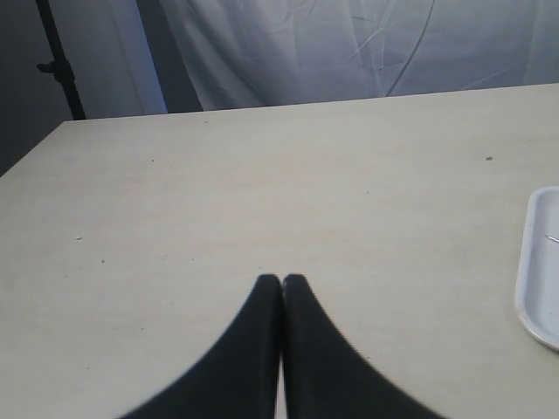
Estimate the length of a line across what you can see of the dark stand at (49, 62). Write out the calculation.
Real span ~ 5.3 cm
Opposite edges: (37, 67), (66, 57)
Span in pixels = sqrt((66 - 37)**2 + (67 - 57)**2) = 31 px
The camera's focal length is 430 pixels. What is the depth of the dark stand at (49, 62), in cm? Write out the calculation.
Distance from the camera = focal length * real span / span in pixels = 430 * 5.3 / 31 = 73.5 cm
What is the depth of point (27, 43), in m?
0.80
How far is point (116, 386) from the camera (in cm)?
29.9
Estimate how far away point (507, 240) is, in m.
0.38
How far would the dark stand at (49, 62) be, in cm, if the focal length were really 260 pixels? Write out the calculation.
Distance from the camera = focal length * real span / span in pixels = 260 * 5.3 / 31 = 44.5 cm
